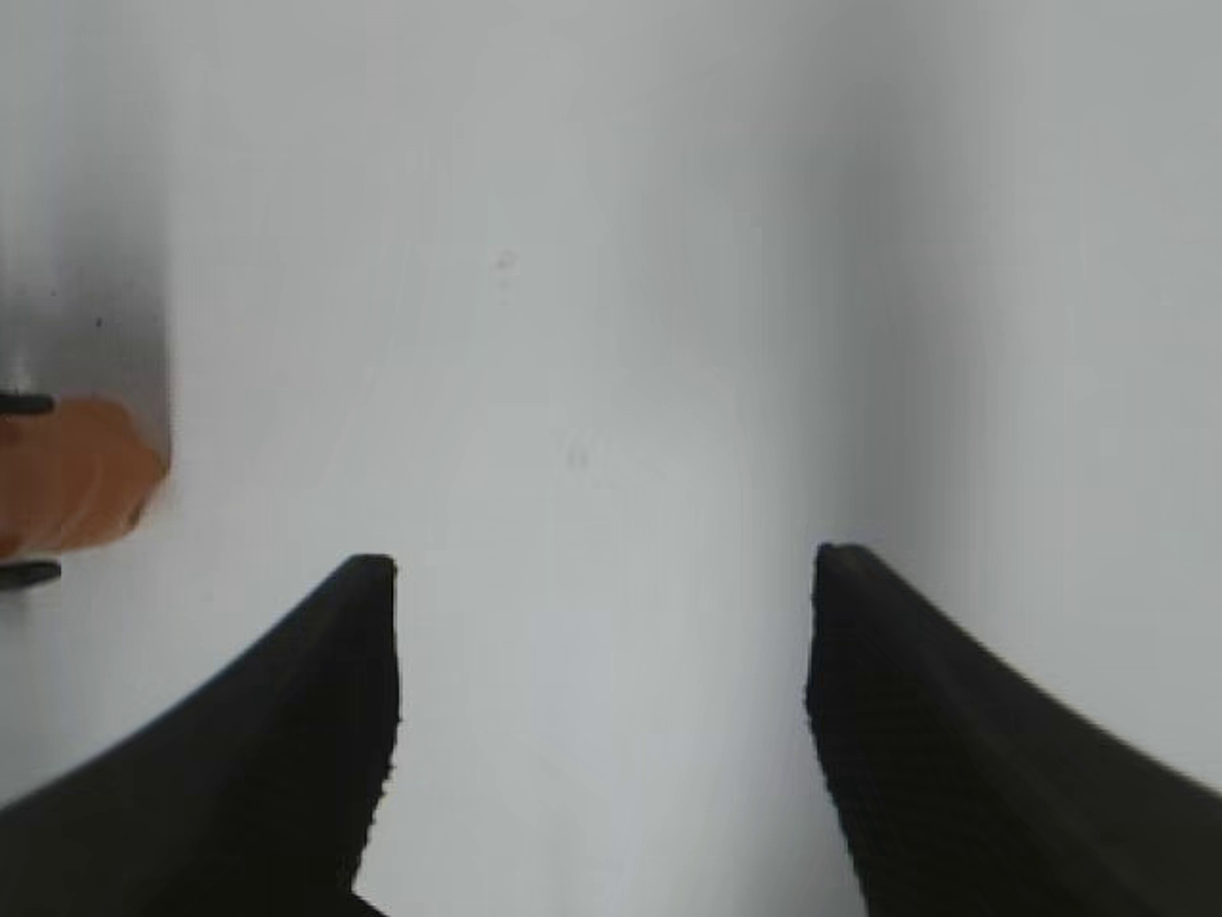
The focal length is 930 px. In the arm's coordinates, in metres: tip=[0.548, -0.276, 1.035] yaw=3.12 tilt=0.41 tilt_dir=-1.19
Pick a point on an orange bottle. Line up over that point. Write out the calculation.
Orange bottle: at (67, 476)
Spot straight below the gripper: (702, 453)
Offset right in the picture ~ -0.227 m
Offset up in the picture ~ -0.004 m
Picture right, in the arm's axes = (cos(yaw), sin(yaw)) = (cos(3.12), sin(3.12)) = (-1.000, 0.022)
Picture up, in the arm's axes = (-sin(yaw), cos(yaw)) = (-0.022, -1.000)
Move = offset right * picture right + offset up * picture up = -0.227 * (-1.000, 0.022) + (-0.004) * (-0.022, -1.000) = (0.227, -0.001) m
Goal = tip + move = (0.548, -0.276) + (0.227, -0.001) = (0.775, -0.277) m
Distance to move = sqrt(0.227**2 + (-0.001)**2) = 0.227 m
Lined up to begin with (within 0.02 m)? 0.227 >= 0.02, so no
